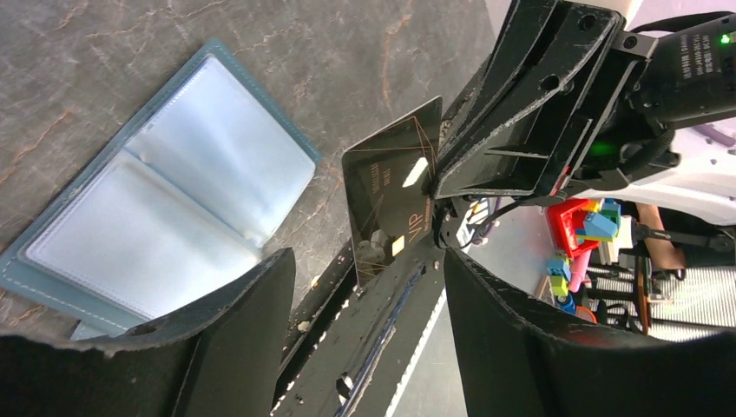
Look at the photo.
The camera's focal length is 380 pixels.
extra depth of the spot at x=377, y=348 over the spot at x=292, y=178 (centimetres)	9
distance camera to the spot at x=305, y=147 (centimetres)	26
the spot at x=285, y=241 or the spot at x=106, y=201 farther away	spot at x=285, y=241
line length the spot at x=377, y=348 to the spot at x=285, y=241 (centimetres)	14
